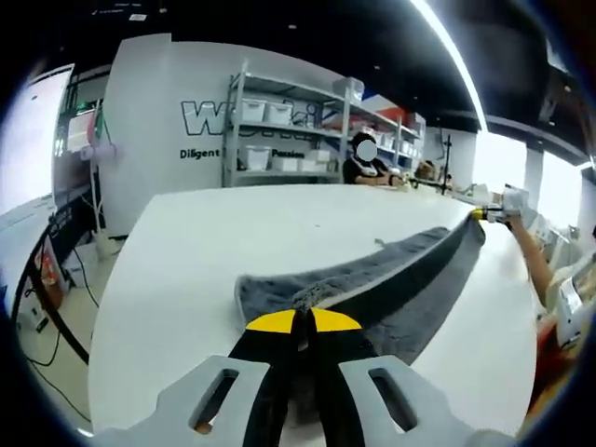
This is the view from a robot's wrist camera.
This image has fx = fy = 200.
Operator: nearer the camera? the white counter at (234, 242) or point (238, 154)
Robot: The white counter at (234, 242) is closest.
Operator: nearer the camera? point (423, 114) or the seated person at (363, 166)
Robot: The seated person at (363, 166) is closest.
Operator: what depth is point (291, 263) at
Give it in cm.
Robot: 33.7 cm, roughly.
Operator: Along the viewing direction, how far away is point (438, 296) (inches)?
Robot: Roughly 9.2 in from the viewpoint.
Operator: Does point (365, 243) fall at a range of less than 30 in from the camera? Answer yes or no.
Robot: yes
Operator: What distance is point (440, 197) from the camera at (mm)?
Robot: Estimated at 1432 mm.
